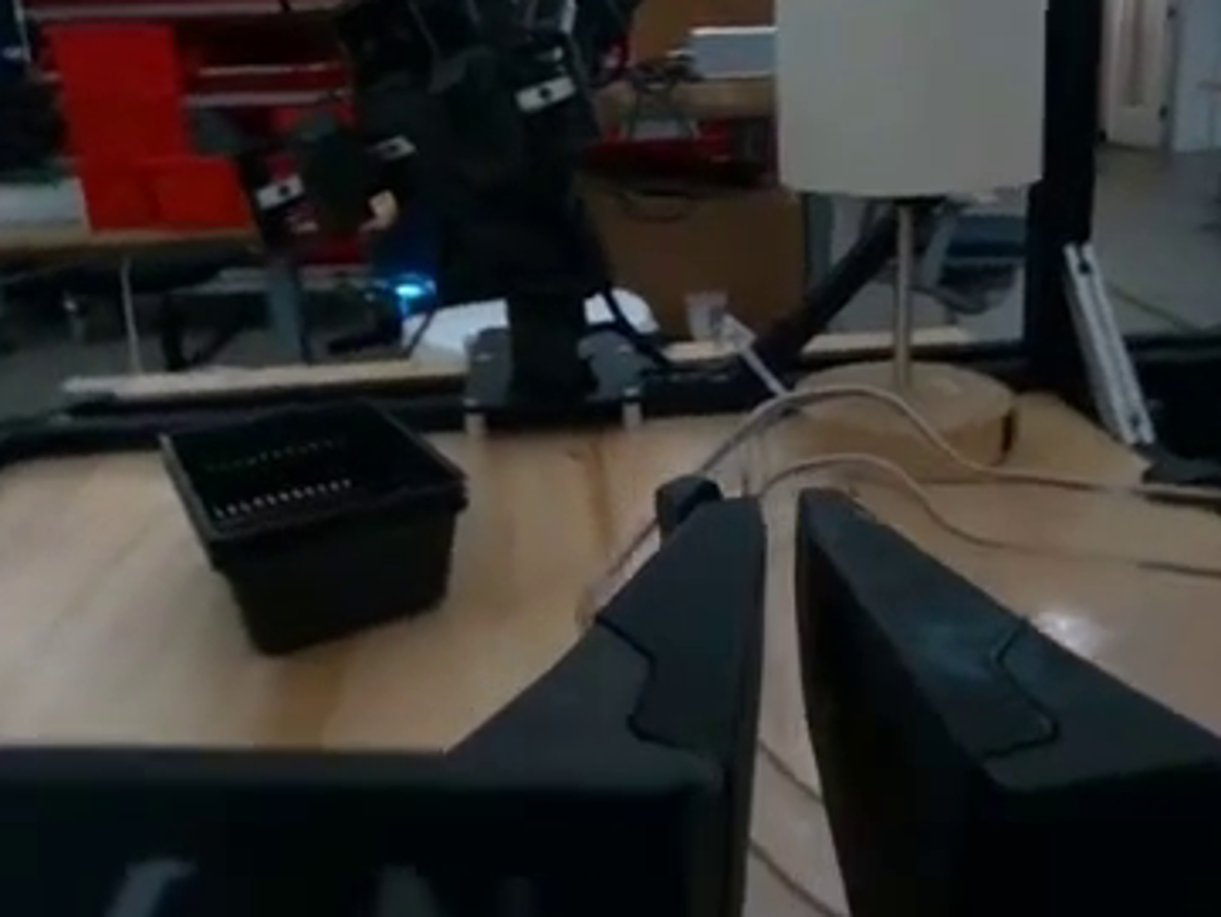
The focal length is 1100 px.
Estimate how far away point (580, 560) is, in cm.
56.4
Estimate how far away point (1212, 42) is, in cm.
494.9
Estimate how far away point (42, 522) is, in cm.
61.7
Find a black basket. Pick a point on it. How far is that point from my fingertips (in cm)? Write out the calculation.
Where the fingertips would meet: at (796, 549), depth ≈ 11.0 cm
Black basket: at (343, 539), depth ≈ 48.4 cm
Forward = object depth - fingertip depth = 48.4 - 11.0 = 37.4 cm
Right of the fingertips ≈ -16.6 cm
Down from the fingertips ≈ 6.1 cm
Total distance = √(forward² + right² + down²) = √(37.4² + (-16.6)² + 6.1²) = 41.4 cm
